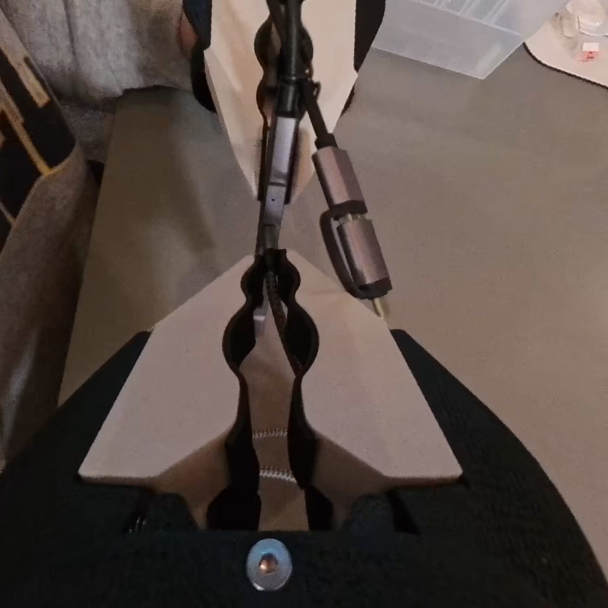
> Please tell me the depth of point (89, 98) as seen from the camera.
0.260 m
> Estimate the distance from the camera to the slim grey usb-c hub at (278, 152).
0.136 m
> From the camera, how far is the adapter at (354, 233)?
0.124 m
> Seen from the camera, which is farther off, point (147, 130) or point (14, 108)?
point (147, 130)
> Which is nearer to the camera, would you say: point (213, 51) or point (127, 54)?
point (213, 51)
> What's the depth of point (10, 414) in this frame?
0.197 m
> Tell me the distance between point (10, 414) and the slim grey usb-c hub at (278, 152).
0.193 m
